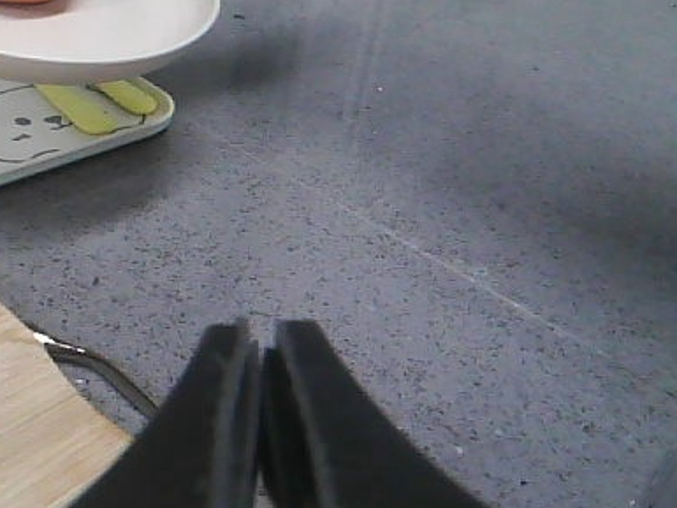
Work out whether the spot at (101, 271) or the spot at (632, 269) is the more distant one.
A. the spot at (632, 269) B. the spot at (101, 271)
Answer: A
Work out whether the spot at (359, 406) or the spot at (44, 345) is the more distant one.
A. the spot at (359, 406) B. the spot at (44, 345)
Answer: B
Work out whether the spot at (452, 501) or the spot at (524, 317) is the more distant one.
A. the spot at (452, 501) B. the spot at (524, 317)
Answer: B
Estimate the camera's range to the spot at (13, 283).
A. 82.8 cm B. 40.1 cm
Answer: B
If you measured straight from the spot at (13, 283) to the spot at (44, 345) with a ruler, what would you get?
A. 4.8 cm B. 3.2 cm C. 10.8 cm D. 7.2 cm
Answer: A
For the log: distance between the spot at (524, 317) and the spot at (632, 269)?
A. 6.0 cm B. 9.3 cm C. 14.4 cm D. 3.9 cm
Answer: B
